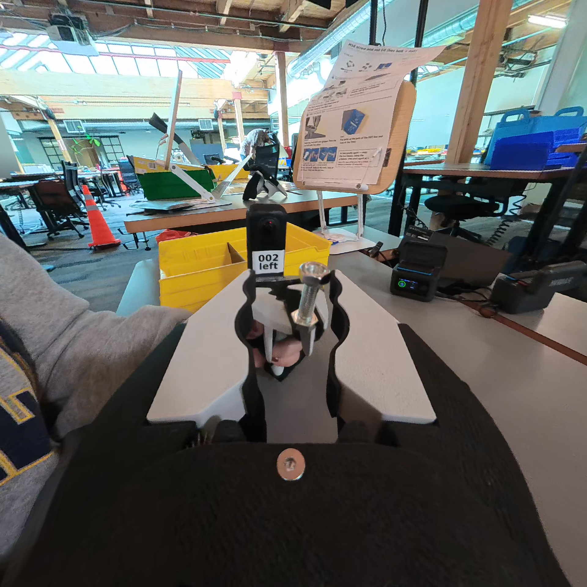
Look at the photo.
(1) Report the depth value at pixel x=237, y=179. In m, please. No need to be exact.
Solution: 1.8
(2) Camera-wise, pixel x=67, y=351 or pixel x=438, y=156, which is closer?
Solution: pixel x=67, y=351
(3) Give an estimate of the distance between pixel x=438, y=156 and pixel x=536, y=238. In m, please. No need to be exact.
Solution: 3.5
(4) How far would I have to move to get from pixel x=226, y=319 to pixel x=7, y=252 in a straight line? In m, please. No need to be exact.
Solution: 0.3
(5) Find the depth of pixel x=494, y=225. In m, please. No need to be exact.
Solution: 3.1
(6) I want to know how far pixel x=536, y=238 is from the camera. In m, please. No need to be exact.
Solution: 1.6
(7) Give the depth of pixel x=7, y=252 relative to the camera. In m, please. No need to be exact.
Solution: 0.3
